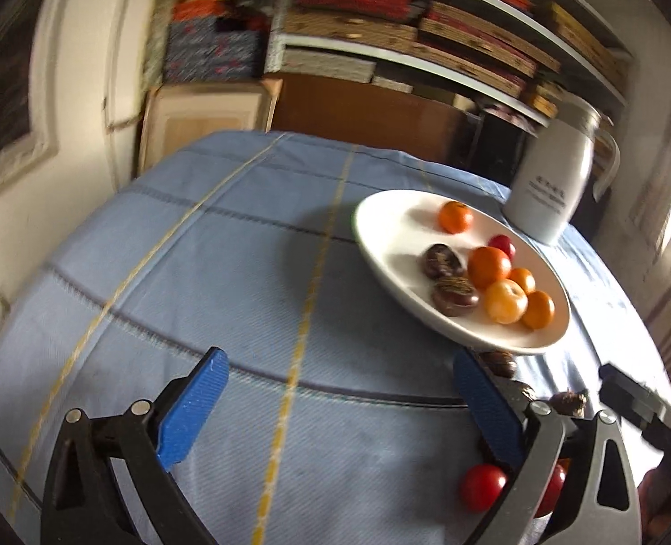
the spot at [539, 223] camera distance: 0.407 m.
distance from camera to the spot at [162, 255]: 0.222 m.
the spot at [499, 416] → the spot at [293, 291] length: 0.179 m.
viewer distance to the spot at [288, 349]: 0.181 m.
